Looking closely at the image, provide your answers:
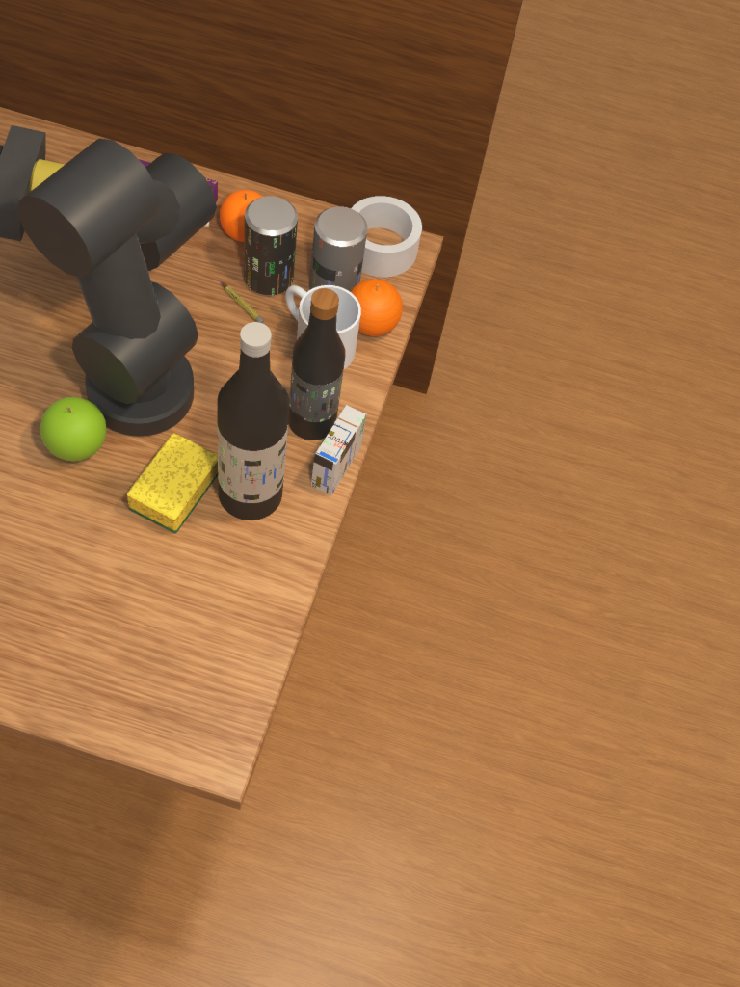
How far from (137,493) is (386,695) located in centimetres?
83.7

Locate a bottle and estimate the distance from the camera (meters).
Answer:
(251,431), 1.258 meters

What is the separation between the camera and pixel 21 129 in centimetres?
146.7

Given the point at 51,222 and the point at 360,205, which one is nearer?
the point at 51,222

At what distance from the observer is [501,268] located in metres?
2.61

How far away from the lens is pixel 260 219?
1.50m

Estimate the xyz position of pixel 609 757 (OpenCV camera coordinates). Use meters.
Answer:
(0.408, 0.449, 2.067)

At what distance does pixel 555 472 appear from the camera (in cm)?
235.4

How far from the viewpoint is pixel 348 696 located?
2075 millimetres

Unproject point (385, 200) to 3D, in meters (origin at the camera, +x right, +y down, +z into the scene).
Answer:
(0.021, -0.395, 1.636)

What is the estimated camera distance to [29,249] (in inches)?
62.67

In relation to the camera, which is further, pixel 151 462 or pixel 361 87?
pixel 361 87

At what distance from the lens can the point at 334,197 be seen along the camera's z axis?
2.04 m

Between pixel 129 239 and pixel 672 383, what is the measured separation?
4.941ft

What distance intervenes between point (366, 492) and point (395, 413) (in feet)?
0.63

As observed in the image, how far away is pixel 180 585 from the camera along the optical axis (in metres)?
1.37

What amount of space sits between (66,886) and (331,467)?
898 millimetres

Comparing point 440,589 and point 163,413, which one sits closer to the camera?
point 163,413
